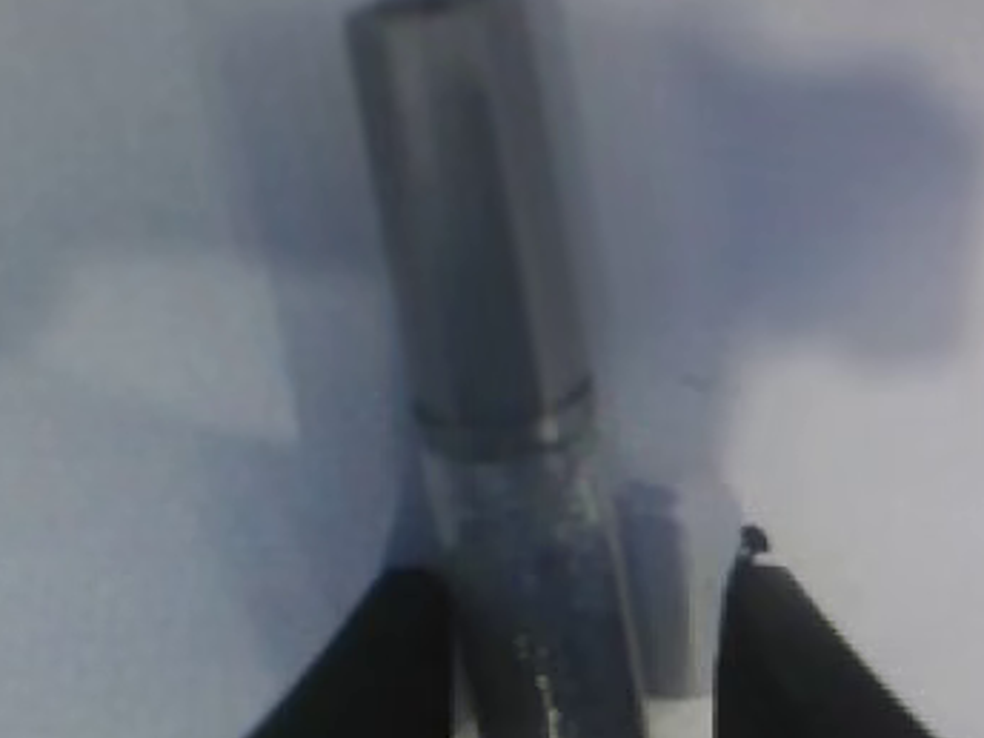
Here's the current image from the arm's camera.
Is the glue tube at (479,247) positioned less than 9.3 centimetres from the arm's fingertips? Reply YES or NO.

YES.

